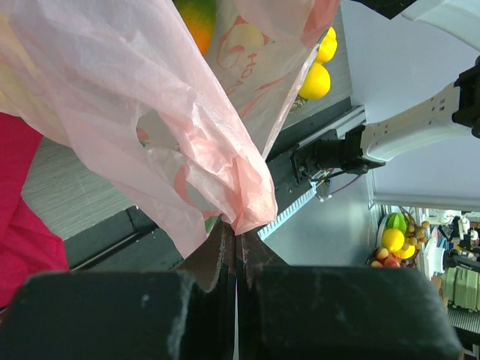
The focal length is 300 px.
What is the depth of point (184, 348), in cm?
3.4
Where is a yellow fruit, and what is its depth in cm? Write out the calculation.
Location: (316, 86)
Endpoints: (310, 99), (324, 68)
Size in pixels = √((324 − 310)² + (99 − 68)²) = 34 px
True size ≈ 6.1 cm
Depth = focal length × true size ÷ size in pixels = 300 × 6.1 ÷ 34 = 53.8 cm
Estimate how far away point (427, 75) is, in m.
0.73
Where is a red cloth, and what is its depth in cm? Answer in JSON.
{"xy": [31, 250], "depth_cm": 27.4}
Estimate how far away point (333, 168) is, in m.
0.64
